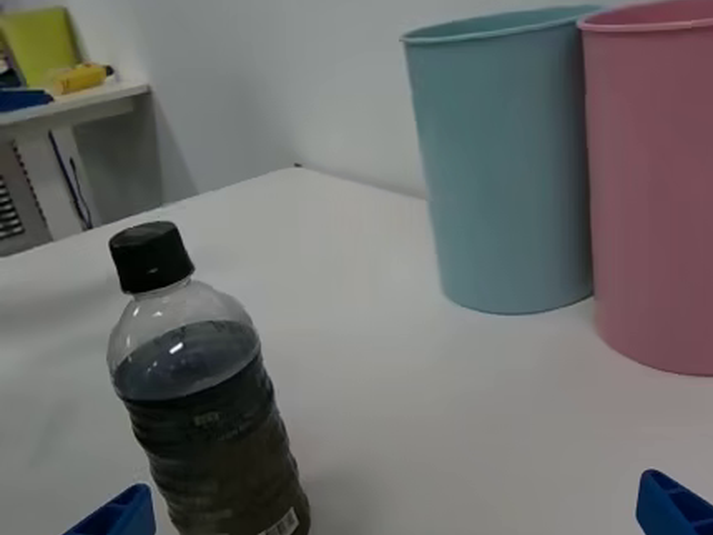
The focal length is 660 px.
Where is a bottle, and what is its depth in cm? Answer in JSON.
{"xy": [205, 411], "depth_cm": 28.5}
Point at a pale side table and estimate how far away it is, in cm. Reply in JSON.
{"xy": [68, 110], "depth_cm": 157.7}
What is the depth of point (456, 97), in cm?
47.3
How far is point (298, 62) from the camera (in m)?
0.99
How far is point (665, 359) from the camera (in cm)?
43.7
